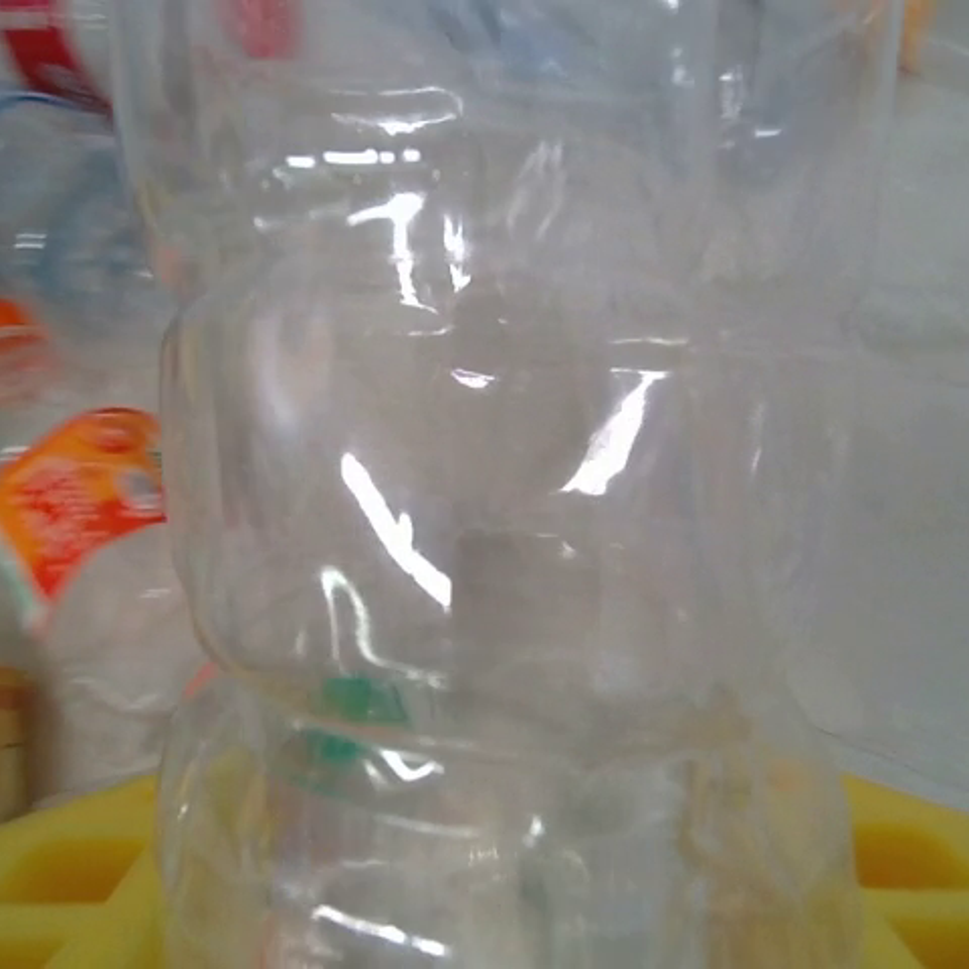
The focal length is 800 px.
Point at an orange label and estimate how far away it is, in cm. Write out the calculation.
Pixel: (85, 489)
Endpoints: (4, 562), (158, 428)
Apparent size = sqrt((158 - 4)**2 + (562 - 428)**2) = 204 px
Physical size ~ 5.3 cm
Distance = focal length * physical size / apparent size = 800 * 5.3 / 204 = 20.8 cm
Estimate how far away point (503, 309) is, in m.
0.25
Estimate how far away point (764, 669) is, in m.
0.20
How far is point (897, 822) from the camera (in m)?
0.07
